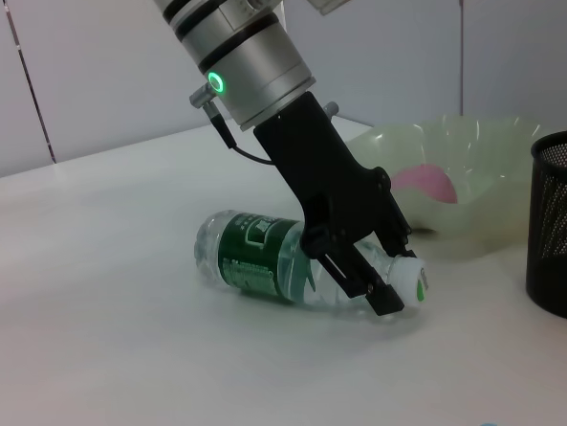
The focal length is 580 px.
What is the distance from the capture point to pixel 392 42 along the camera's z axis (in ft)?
2.39

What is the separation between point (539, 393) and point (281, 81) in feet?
0.74

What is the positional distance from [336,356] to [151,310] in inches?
6.30

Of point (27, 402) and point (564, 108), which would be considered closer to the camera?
point (27, 402)

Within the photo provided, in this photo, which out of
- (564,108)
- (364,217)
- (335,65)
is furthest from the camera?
(335,65)

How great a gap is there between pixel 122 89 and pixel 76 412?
0.61 m

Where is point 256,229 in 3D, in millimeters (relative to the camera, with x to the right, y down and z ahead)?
(-19, 12, 421)

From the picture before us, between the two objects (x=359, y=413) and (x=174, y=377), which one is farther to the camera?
(x=174, y=377)

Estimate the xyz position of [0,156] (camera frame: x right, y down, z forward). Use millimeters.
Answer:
(-399, -80, 828)

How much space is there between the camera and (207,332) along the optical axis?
0.42m

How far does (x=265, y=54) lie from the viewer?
1.072 feet

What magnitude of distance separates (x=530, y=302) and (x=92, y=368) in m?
0.30

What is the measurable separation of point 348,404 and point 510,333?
0.12 m

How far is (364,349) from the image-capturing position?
37.8cm

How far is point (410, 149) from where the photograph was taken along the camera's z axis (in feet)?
2.01

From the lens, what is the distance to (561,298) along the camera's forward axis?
0.38m

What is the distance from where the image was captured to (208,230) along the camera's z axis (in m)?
0.44

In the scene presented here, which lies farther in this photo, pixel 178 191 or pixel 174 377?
pixel 178 191

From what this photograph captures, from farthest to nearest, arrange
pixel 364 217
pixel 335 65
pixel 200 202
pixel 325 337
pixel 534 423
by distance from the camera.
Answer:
pixel 335 65 → pixel 200 202 → pixel 325 337 → pixel 364 217 → pixel 534 423

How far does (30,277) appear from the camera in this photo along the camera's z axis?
53.3 cm

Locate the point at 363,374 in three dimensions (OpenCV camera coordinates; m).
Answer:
(0.049, 0.099, 0.356)

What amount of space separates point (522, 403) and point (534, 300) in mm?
99

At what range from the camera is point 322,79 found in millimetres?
902
